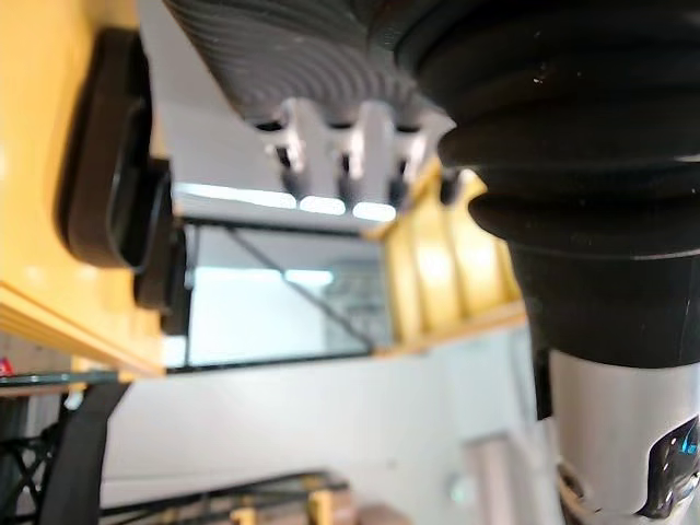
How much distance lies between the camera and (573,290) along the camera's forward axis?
0.191ft

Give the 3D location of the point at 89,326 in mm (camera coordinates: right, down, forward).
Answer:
(-323, 65, 396)

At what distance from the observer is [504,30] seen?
2.01 inches

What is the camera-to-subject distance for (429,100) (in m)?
0.076

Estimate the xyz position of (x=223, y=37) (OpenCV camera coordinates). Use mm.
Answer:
(-32, -55, 77)

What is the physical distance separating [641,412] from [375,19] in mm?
86

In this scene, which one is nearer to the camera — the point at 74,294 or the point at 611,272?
the point at 611,272

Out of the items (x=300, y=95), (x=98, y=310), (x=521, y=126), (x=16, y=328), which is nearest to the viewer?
(x=521, y=126)

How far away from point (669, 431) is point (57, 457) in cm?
121.5

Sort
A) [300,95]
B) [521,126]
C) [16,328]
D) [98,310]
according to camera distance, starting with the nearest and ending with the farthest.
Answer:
[521,126], [300,95], [16,328], [98,310]

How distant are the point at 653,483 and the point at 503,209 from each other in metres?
0.055

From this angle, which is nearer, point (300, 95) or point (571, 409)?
point (571, 409)

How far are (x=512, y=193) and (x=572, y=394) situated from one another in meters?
0.039

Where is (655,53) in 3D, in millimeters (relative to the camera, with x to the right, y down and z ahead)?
(37, -27, 41)

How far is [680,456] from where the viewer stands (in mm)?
54

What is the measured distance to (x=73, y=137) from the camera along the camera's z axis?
318mm

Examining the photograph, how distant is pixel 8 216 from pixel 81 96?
0.177 meters

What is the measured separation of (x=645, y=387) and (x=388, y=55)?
0.079 meters

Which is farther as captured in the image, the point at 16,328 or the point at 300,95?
the point at 16,328

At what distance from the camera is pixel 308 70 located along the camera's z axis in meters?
0.091

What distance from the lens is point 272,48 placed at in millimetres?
82

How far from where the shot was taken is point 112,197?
304 millimetres

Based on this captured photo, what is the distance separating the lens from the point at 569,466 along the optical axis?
0.221ft
